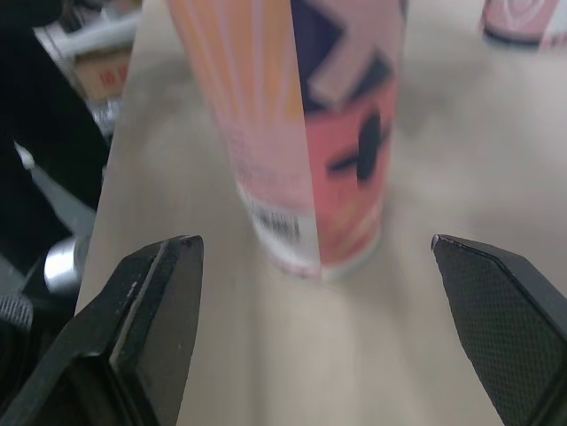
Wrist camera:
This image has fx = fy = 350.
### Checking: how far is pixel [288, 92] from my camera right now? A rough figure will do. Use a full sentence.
From where the picture was taken, pixel [288, 92] is about 3in away.

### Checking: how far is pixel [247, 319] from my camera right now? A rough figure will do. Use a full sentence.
From where the picture was taken, pixel [247, 319] is about 6in away.

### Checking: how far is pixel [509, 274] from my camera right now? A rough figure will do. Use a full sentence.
From where the picture was taken, pixel [509, 274] is about 3in away.

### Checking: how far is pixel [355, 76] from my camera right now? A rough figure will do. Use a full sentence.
From where the picture was taken, pixel [355, 76] is about 3in away.

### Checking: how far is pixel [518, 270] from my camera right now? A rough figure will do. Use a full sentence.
From where the picture was taken, pixel [518, 270] is about 3in away.

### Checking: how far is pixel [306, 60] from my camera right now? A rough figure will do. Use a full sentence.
From where the picture was taken, pixel [306, 60] is about 3in away.

